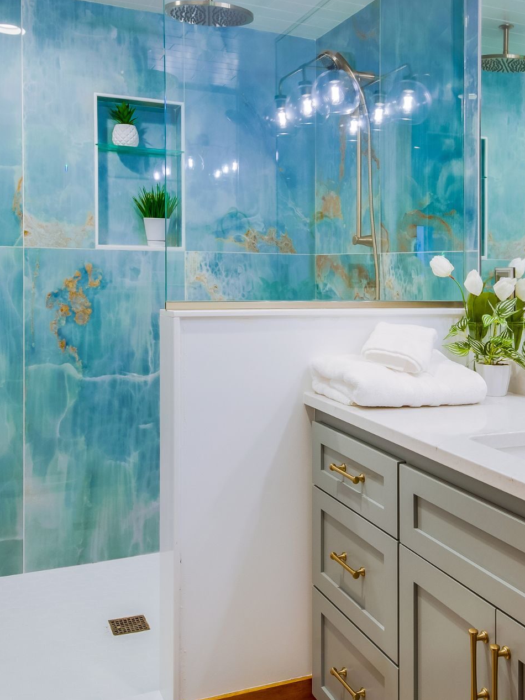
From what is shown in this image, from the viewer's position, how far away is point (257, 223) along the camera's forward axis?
2.18 metres

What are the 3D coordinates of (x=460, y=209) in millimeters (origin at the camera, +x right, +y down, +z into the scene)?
(638, -455, 2363)

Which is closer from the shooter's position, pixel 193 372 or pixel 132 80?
pixel 193 372

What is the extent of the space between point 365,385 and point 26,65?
2.04m

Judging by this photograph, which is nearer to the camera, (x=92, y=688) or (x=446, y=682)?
(x=446, y=682)

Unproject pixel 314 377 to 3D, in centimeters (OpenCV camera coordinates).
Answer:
(15, 7, 216)

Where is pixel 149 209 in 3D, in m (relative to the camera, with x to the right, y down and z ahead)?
(-0.46, -0.59, 3.17)

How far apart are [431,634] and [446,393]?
61cm

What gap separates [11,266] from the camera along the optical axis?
3068mm

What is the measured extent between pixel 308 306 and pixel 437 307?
1.48 ft

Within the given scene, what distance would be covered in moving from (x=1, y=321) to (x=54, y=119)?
2.71ft

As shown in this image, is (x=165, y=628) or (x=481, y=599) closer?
(x=481, y=599)

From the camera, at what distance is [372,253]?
232 cm

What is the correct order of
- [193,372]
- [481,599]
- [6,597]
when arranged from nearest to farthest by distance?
[481,599] < [193,372] < [6,597]

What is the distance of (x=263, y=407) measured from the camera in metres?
2.15

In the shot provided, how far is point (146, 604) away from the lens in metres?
2.89

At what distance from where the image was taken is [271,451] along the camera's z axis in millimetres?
2168

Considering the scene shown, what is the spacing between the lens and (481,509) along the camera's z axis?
52.4 inches

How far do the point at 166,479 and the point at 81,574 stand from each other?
1189 millimetres

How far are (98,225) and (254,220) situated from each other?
3.90 feet

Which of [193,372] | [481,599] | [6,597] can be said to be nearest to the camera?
[481,599]

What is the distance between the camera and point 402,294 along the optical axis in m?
2.35

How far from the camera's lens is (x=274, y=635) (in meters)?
2.20
